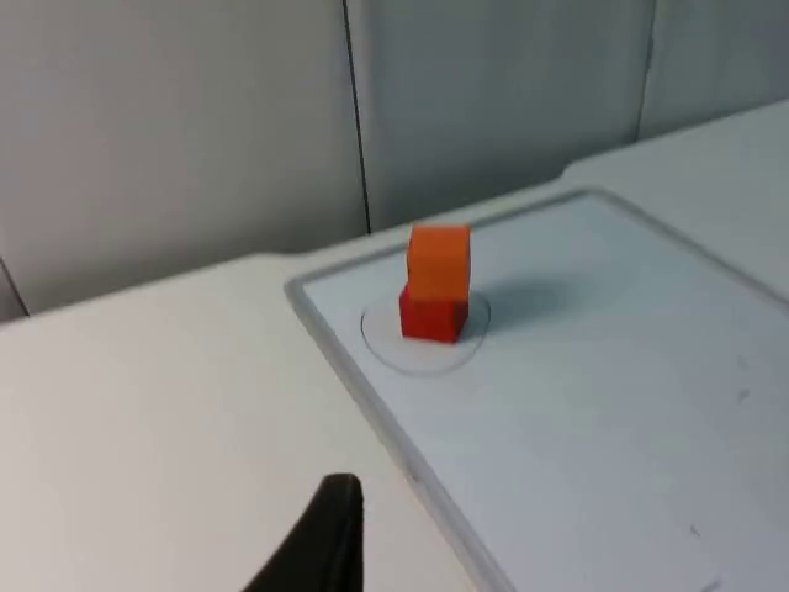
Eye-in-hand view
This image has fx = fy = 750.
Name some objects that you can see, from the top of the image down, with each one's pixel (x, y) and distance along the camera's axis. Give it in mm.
1. orange cube: [438, 258]; 619 mm
2. red cube: [441, 321]; 661 mm
3. whiteboard: [613, 413]; 594 mm

